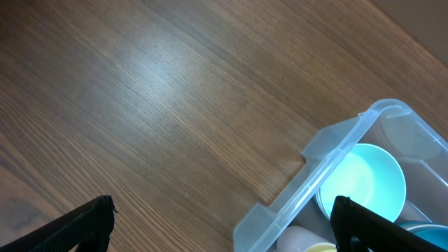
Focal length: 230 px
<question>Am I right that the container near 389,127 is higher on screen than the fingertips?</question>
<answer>yes</answer>
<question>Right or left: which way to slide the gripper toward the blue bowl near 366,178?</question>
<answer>right</answer>
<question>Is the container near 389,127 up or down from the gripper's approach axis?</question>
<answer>down</answer>
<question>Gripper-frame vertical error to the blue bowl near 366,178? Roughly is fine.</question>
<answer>151 mm down</answer>
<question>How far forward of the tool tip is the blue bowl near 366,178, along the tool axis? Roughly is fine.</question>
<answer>203 mm</answer>
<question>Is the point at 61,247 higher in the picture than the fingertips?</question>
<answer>no</answer>
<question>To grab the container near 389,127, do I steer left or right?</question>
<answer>right</answer>
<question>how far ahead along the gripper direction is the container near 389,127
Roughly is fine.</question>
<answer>173 mm</answer>
